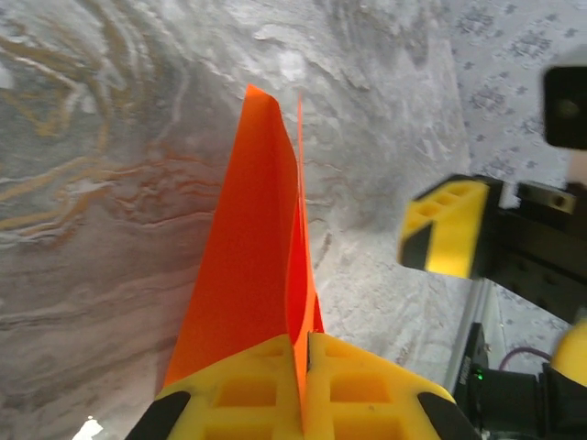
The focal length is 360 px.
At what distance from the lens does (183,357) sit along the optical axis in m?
0.11

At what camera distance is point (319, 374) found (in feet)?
0.22

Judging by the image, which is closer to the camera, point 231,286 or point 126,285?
point 126,285

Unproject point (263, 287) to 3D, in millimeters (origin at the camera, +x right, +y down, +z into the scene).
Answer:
(-12, 24, 128)

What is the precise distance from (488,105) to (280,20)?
1.677ft

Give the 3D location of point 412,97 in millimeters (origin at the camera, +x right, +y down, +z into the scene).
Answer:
(107, -115, 335)

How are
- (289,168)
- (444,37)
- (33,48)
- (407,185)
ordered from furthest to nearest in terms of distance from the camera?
(444,37)
(407,185)
(289,168)
(33,48)

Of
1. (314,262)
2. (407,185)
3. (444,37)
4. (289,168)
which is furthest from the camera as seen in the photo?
(444,37)

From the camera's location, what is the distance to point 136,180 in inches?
4.06

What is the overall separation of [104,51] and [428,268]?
17.2 centimetres

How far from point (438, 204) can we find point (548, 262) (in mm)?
67

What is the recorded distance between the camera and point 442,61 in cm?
46.3

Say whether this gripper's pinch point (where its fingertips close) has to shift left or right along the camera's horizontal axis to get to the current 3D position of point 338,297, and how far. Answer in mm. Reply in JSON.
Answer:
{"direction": "right", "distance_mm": 20}

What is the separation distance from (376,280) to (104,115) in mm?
182

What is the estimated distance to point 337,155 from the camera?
20.4 centimetres

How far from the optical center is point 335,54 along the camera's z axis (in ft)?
0.70

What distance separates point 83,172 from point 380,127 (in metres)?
0.21

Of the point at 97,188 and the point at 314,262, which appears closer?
the point at 97,188

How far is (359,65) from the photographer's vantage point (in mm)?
243

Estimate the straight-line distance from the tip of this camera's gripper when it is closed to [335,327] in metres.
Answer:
0.10

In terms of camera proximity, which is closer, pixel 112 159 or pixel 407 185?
pixel 112 159

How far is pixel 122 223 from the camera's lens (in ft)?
0.32

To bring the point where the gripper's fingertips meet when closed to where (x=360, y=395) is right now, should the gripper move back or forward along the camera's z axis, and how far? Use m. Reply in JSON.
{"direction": "back", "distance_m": 0.023}

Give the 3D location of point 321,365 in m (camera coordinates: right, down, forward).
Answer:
(0.005, 0.029, 0.072)

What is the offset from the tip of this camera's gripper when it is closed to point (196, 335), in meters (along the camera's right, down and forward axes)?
(-0.033, 0.001, 0.020)

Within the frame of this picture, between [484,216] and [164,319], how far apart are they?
0.17 m

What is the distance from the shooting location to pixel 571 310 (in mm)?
182
